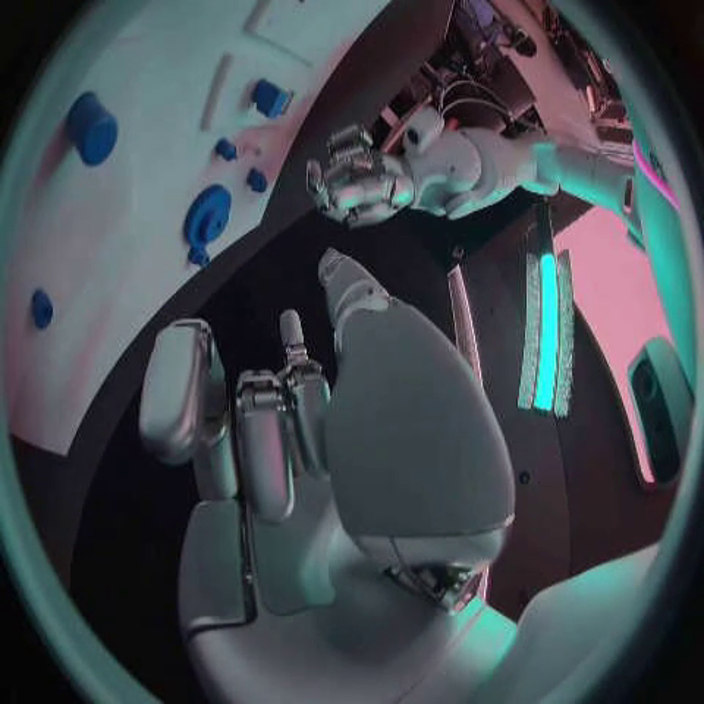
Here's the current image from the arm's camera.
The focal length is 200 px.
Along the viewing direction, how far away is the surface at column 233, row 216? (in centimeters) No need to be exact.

The depth is 22 centimeters.

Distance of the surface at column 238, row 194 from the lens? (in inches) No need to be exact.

About 8 inches from the camera.

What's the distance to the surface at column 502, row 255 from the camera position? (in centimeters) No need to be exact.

It's 179 centimeters away.

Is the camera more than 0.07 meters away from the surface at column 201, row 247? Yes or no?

yes

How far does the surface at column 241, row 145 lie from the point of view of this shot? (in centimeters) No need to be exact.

Estimated at 14 centimeters.

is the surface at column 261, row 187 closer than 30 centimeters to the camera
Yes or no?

yes

